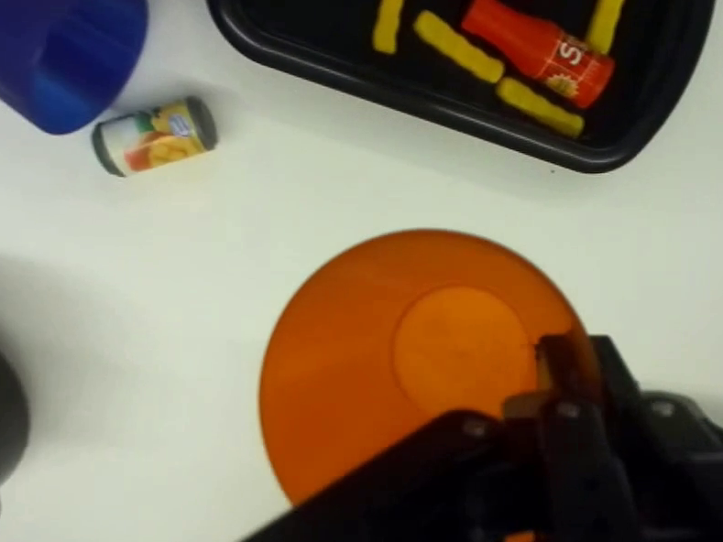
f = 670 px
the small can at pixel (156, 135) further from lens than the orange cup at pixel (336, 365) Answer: Yes
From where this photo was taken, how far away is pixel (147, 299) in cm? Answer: 38.8
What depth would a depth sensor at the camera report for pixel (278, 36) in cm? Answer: 35.1
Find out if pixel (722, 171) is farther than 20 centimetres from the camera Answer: Yes
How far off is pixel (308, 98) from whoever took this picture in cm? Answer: 36.6
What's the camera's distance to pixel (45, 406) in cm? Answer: 40.1
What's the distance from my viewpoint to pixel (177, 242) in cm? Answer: 38.1
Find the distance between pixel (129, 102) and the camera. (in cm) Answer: 36.3
